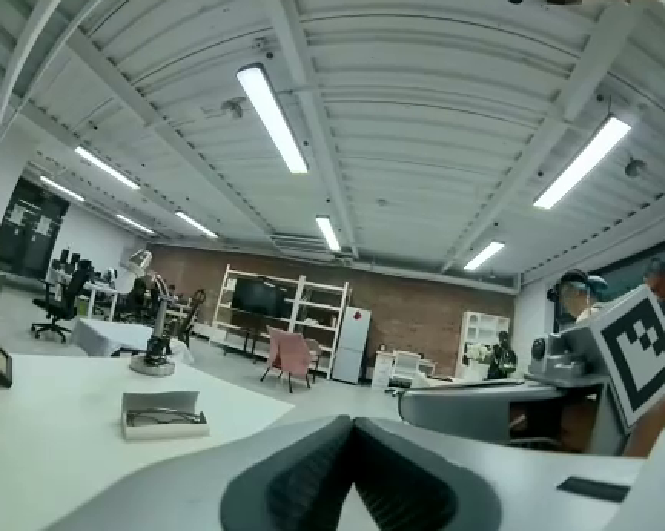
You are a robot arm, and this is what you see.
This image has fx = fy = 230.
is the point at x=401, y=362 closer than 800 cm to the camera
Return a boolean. true
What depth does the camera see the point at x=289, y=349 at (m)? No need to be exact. 3.13 m
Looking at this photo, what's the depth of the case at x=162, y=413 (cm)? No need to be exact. 36 cm
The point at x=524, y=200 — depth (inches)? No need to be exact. 90 in
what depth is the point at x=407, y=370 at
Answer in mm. 3786 mm
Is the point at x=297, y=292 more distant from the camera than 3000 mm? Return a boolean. true
